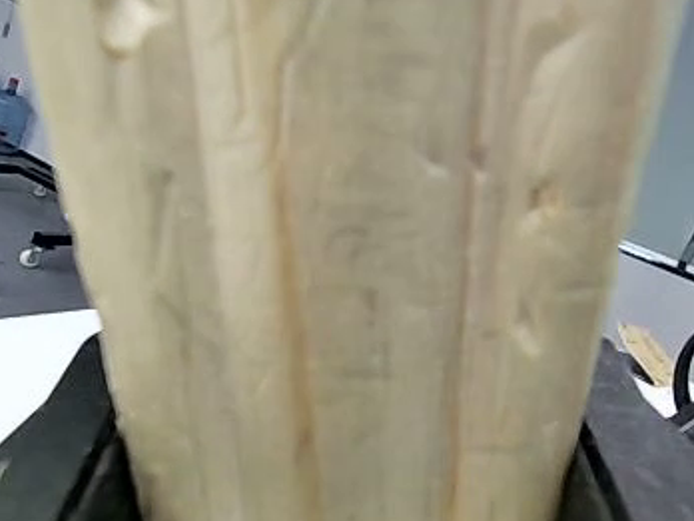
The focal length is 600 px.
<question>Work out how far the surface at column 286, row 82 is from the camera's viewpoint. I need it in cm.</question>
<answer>4.6 cm</answer>
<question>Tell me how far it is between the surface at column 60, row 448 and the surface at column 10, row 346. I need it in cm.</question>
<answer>40.6 cm</answer>
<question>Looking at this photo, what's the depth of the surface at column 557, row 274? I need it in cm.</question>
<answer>5.3 cm</answer>
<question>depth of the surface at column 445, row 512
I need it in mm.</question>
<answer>61 mm</answer>
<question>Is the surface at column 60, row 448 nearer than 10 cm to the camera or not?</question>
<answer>Yes</answer>
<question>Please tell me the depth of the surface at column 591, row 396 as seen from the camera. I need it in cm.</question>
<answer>6.5 cm</answer>
